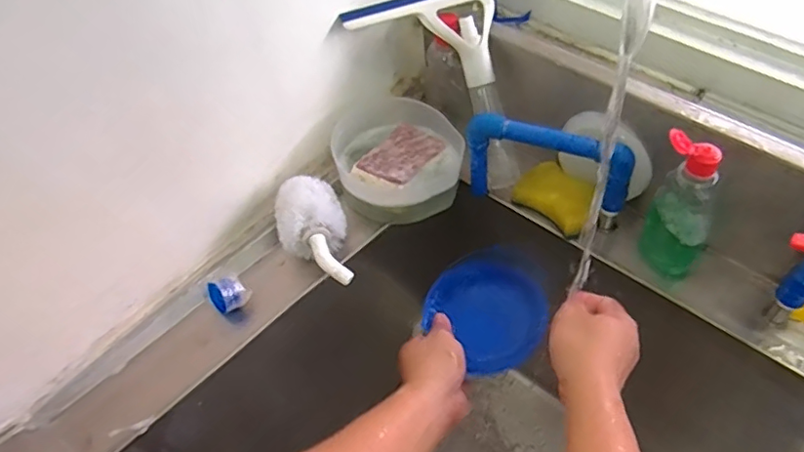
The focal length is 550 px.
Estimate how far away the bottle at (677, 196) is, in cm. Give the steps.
Edges: (703, 142), (664, 278)
Physical size across the line of sight ≈ 14.2 cm
Size in the image = sqrt((703 - 664)^2 + (278 - 142)^2) = 141 px
Distance from the camera = focal length * physical size / size in the image = 550 * 14.2 / 141 = 55.4 cm
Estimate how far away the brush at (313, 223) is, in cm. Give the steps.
Edges: (319, 178), (332, 279)
Physical size across the line of sight ≈ 10.8 cm
Size in the image = sqrt((332 - 319)^2 + (279 - 178)^2) = 102 px
Distance from the camera = focal length * physical size / size in the image = 550 * 10.8 / 102 = 58.2 cm
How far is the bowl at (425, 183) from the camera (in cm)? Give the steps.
Edges: (330, 150), (465, 150)
Physical size across the line of sight ≈ 16.3 cm
Size in the image = 465 - 330 = 135 px
Distance from the camera = focal length * physical size / size in the image = 550 * 16.3 / 135 = 66.4 cm
